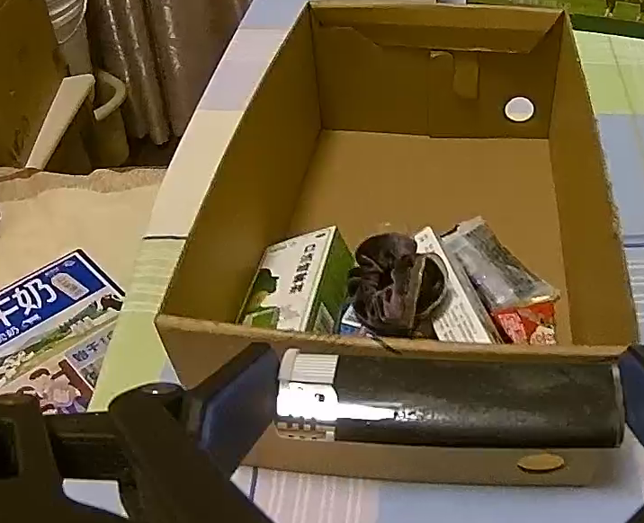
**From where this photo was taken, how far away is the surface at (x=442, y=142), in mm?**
I'd say 579 mm.

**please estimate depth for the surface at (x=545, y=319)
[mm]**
419 mm, roughly.

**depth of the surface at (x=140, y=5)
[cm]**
Estimated at 166.3 cm.

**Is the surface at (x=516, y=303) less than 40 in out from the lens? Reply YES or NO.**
YES.

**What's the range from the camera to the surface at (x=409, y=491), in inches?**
Looks like 14.2 in.

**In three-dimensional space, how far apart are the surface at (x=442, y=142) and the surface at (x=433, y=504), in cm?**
About 33.5 cm apart.

